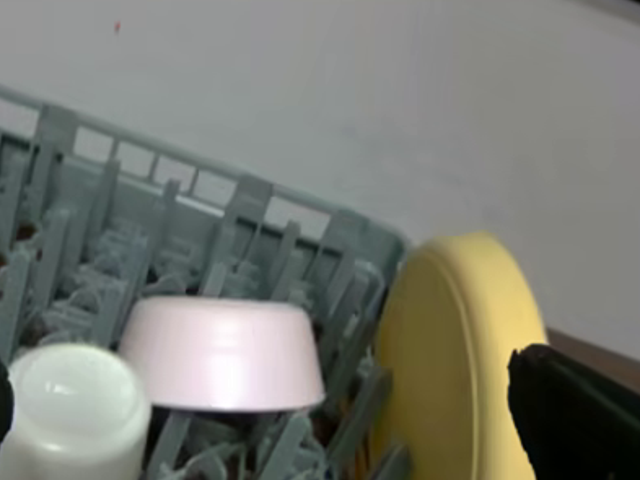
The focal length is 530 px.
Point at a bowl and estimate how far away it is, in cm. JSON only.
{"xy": [220, 352], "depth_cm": 24.5}
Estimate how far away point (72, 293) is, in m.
0.40
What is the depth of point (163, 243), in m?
0.49
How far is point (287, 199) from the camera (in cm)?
49.5
